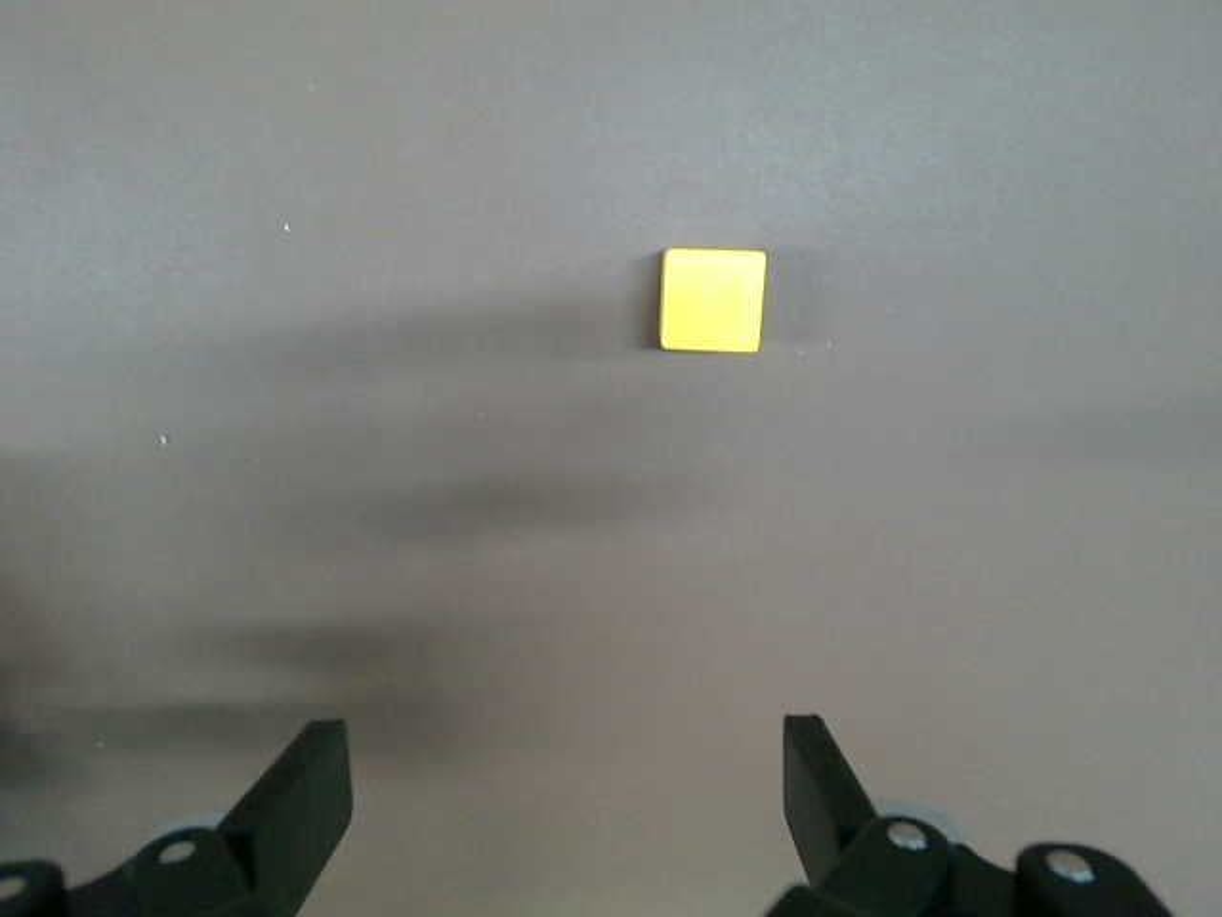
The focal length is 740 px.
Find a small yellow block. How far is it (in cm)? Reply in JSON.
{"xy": [711, 285], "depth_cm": 37.9}
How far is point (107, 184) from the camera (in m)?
0.410
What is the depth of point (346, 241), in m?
0.416
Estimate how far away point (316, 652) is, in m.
0.492
